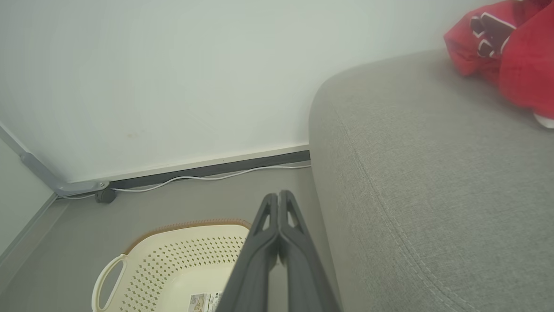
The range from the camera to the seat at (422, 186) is 22 centimetres.
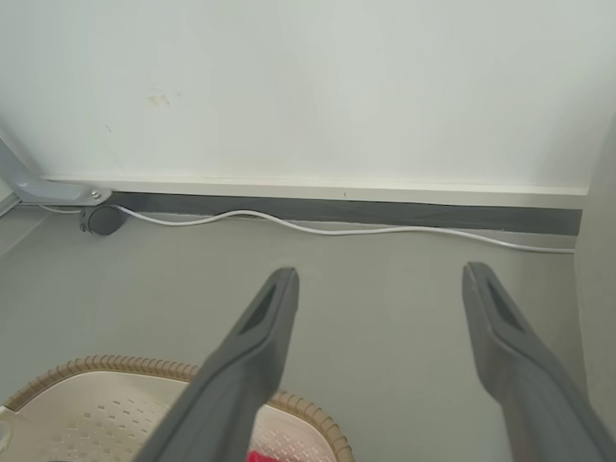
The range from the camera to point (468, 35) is 43 centimetres.
